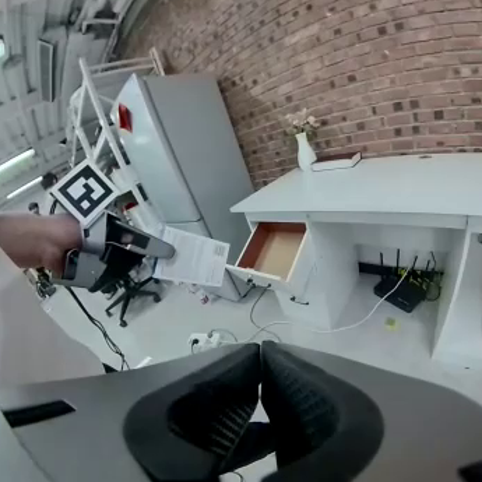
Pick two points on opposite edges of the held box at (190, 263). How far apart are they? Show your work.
Physical span ~ 8.6 cm
Opposite edges: (187, 283), (195, 234)
Span in pixels = sqrt((195 - 187)**2 + (283 - 234)**2) = 50 px
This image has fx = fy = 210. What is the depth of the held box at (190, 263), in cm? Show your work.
Depth = focal length * physical span / span in pixels = 210 * 8.6 / 50 = 36.1 cm
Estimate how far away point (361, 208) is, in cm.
58.7
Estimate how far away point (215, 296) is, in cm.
166.6
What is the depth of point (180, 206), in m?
1.22
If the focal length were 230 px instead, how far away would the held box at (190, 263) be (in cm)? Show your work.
Depth = focal length * physical span / span in pixels = 230 * 8.6 / 50 = 39.6 cm
